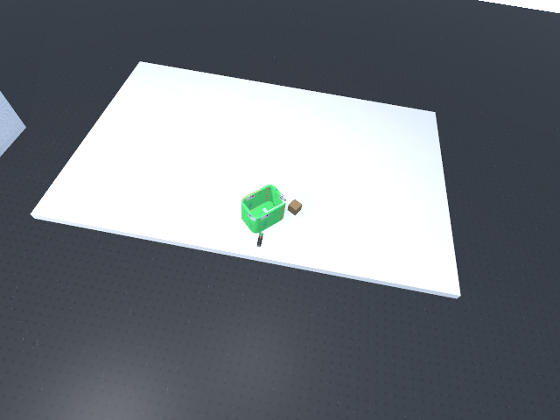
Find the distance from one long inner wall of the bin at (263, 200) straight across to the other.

81 millimetres

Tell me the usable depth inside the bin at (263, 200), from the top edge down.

85 millimetres

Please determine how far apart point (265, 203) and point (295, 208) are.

112 millimetres

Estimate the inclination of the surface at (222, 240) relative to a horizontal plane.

0 degrees

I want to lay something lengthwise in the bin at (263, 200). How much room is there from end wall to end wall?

118 millimetres

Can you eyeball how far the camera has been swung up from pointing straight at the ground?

34 degrees

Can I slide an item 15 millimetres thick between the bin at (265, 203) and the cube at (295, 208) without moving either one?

yes

